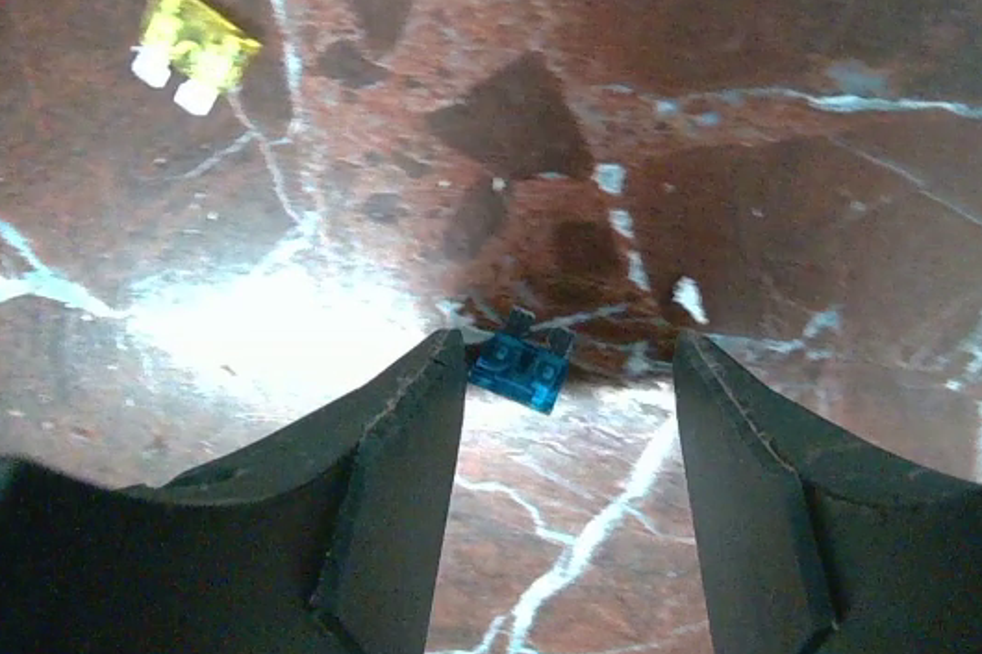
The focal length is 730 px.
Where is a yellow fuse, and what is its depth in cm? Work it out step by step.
Position in the image: (188, 37)
Opposite edges: (142, 20), (235, 84)
Apparent size = √((235 − 142)² + (84 − 20)²) = 113 px
Actual size ≈ 2.0 cm
Distance = focal length × actual size / apparent size = 730 × 2.0 / 113 = 12.9 cm
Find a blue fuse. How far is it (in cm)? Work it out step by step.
Position in the image: (514, 367)
Opposite edges: (485, 341), (565, 375)
Apparent size = √((565 − 485)² + (375 − 341)²) = 87 px
Actual size ≈ 1.8 cm
Distance = focal length × actual size / apparent size = 730 × 1.8 / 87 = 15.1 cm
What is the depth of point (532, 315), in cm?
15.0
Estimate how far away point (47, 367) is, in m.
0.156
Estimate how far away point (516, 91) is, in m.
0.136
